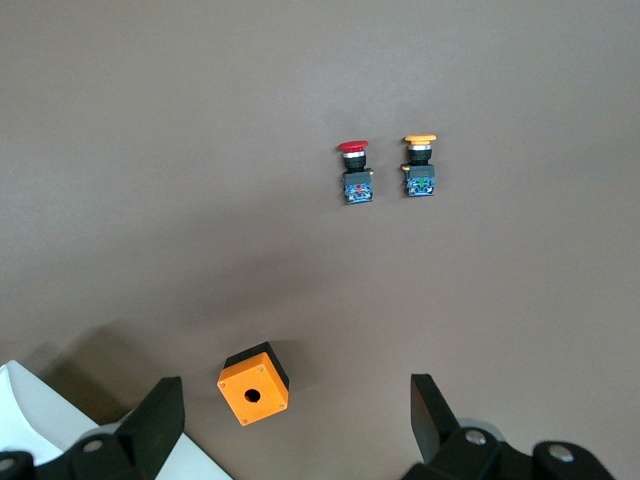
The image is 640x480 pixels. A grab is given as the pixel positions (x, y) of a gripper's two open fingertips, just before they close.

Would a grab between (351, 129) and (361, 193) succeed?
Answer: No

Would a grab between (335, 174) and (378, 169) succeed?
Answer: Yes

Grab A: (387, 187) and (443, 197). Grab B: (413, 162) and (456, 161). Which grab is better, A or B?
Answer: A

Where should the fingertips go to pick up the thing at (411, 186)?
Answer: [[394, 167], [436, 164]]

